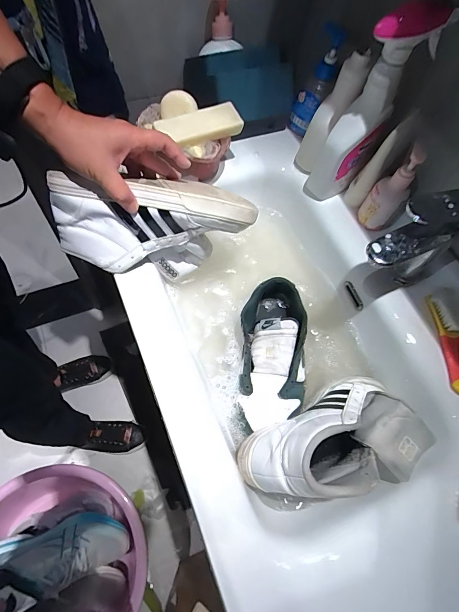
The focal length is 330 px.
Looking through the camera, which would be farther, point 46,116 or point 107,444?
point 107,444

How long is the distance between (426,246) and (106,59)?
54.4 centimetres

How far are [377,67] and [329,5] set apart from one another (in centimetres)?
46.2

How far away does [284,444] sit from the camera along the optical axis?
1.307ft

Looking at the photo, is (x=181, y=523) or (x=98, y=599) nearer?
(x=98, y=599)

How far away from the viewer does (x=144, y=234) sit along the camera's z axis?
0.47 metres

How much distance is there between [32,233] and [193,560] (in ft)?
4.60

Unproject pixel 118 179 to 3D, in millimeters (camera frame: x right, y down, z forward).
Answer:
(-135, -151, 400)

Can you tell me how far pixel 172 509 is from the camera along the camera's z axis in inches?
41.40

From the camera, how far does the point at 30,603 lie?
0.49 m

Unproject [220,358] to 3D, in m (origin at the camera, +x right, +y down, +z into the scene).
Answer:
(-0.016, 0.085, 0.535)

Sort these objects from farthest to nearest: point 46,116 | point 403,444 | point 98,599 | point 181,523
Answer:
point 181,523
point 98,599
point 403,444
point 46,116

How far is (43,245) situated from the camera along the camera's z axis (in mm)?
1443

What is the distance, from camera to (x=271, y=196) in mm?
667

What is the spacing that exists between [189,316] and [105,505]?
57.5cm

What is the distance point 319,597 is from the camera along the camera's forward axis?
36.2 cm

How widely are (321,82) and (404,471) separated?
0.62 metres

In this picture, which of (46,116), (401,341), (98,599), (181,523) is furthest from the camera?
(181,523)

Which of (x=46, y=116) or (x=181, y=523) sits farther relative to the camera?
(x=181, y=523)

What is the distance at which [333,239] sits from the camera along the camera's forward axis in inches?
24.82

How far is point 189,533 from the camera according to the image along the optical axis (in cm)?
103.9

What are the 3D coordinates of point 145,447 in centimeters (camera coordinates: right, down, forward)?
(-29.1, 48.6, 110.5)

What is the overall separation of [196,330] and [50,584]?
23.00 inches
